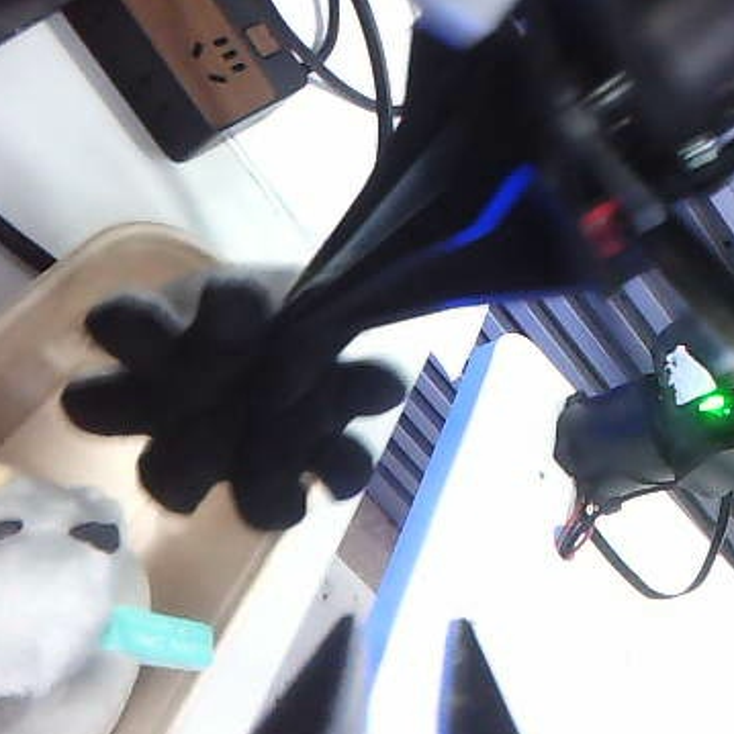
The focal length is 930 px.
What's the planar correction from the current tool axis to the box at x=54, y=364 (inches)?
left by 5.5 in, down by 4.0 in
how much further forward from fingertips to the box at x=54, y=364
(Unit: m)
~0.190 m
